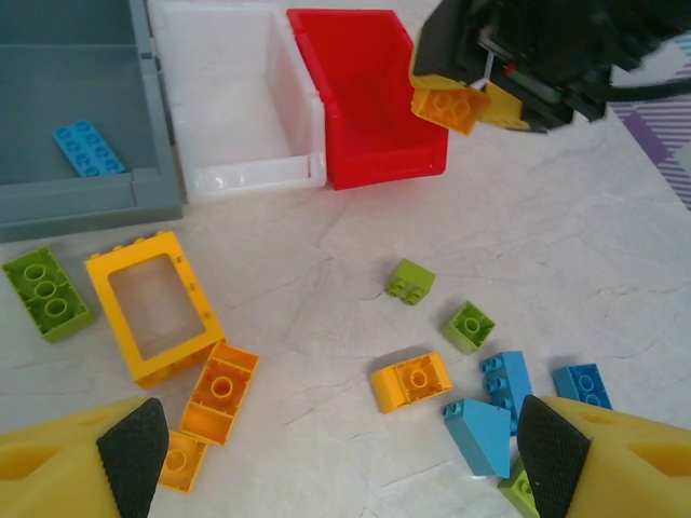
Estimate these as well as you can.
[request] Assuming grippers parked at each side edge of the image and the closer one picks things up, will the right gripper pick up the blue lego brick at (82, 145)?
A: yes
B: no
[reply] B
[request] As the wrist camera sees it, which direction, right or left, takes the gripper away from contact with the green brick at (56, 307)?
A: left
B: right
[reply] B
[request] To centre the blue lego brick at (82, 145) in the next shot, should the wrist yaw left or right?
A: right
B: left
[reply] B
